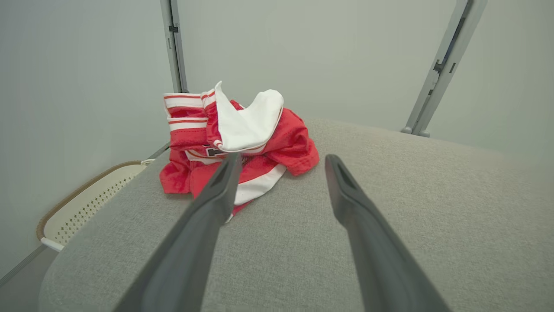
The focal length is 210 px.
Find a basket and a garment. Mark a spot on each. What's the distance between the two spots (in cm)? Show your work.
Basket: pixel (74, 211), depth: about 50.7 cm
Garment: pixel (218, 128), depth: about 25.7 cm
Gap in the image plane: about 47.5 cm
Depth gap = 50.7 - 25.7 = 25.0 cm
Distance = sqrt(gap in the image plane^2 + depth gap^2) = sqrt(47.5^2 + 25.0^2) = 53.7 cm
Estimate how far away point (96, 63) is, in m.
0.519
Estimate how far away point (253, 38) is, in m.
0.801
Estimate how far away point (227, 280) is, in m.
0.205
